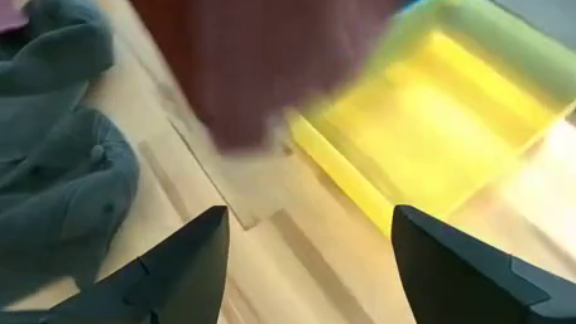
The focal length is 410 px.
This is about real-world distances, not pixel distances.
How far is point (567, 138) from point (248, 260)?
0.348m

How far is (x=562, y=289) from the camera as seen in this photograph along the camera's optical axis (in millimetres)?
65

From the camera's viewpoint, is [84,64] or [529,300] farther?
[84,64]

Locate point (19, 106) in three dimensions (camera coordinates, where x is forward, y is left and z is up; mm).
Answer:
(427, 284, 59)

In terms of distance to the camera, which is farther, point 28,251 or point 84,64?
point 84,64

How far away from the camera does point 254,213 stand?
402 millimetres

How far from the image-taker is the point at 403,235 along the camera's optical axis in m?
0.101

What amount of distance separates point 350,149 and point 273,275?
15.3 cm

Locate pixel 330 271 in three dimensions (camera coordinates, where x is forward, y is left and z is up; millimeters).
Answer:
(369, -38, -98)

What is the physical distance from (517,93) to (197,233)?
0.469 meters

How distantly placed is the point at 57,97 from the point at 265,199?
0.844ft

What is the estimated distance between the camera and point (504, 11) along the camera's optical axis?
0.432 meters

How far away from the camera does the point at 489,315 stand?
0.068m

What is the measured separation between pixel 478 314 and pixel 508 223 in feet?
1.162

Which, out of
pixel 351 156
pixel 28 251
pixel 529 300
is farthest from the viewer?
pixel 351 156

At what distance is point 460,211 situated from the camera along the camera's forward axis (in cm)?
38.9

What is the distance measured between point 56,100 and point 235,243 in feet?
0.837

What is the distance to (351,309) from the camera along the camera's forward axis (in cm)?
35.1

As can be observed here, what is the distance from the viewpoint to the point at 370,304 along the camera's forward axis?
352mm

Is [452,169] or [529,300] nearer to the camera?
[529,300]

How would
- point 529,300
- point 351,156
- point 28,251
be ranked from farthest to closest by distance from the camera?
point 351,156 > point 28,251 > point 529,300

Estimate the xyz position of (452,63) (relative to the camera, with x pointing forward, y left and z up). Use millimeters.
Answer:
(485, -194, 116)

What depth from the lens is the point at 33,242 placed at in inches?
13.60
